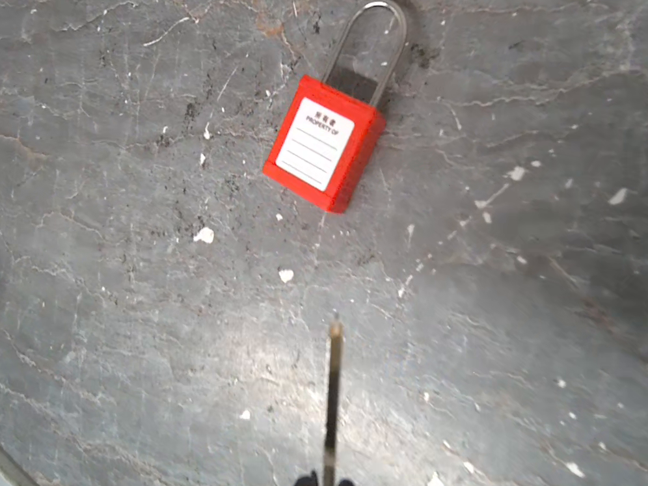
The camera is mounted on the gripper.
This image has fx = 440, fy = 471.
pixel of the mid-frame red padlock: (326, 142)
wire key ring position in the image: Not in view
